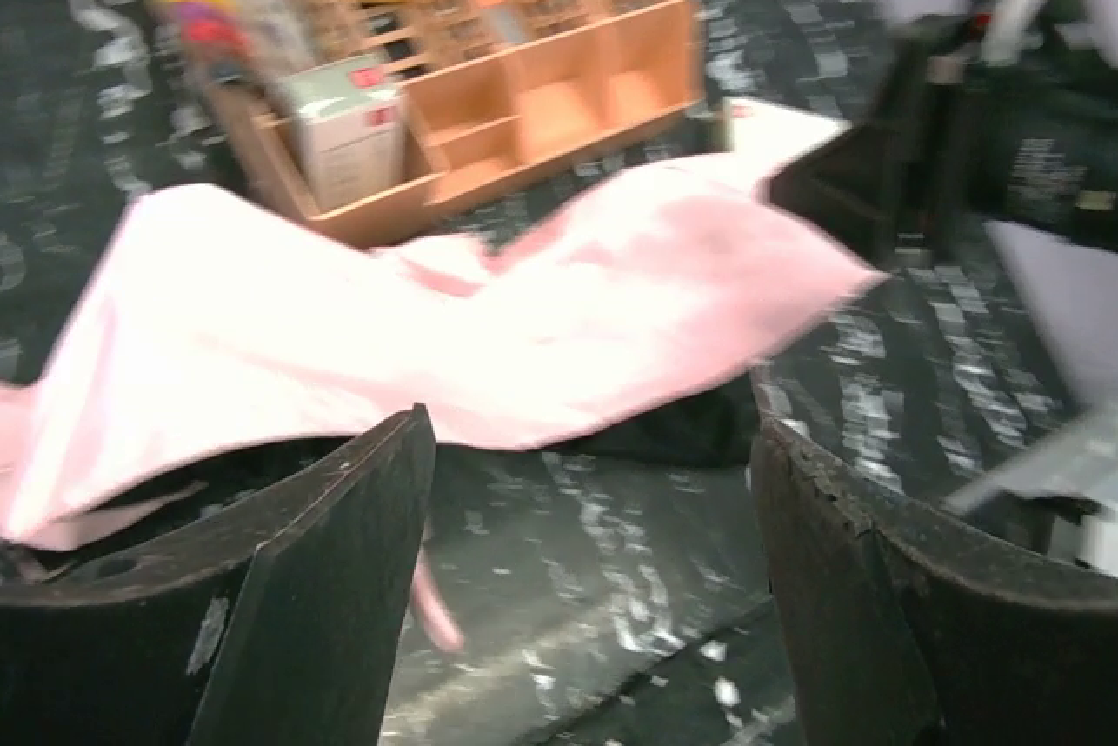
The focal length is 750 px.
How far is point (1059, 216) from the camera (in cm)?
26.0
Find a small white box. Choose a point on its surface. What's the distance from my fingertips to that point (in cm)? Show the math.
Where the fingertips would meet: at (586, 425), depth ≈ 14.9 cm
Small white box: at (338, 98), depth ≈ 39.5 cm
Ahead = object depth − fingertip depth = 39.5 − 14.9 = 24.6 cm
Right of the fingertips ≈ -13.5 cm
Down from the fingertips ≈ -14.3 cm
Total distance = √(ahead² + right² + down²) = √(24.6² + (-13.5)² + (-14.3)²) = 31.5 cm
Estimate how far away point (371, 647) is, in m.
0.112
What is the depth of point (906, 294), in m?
0.680
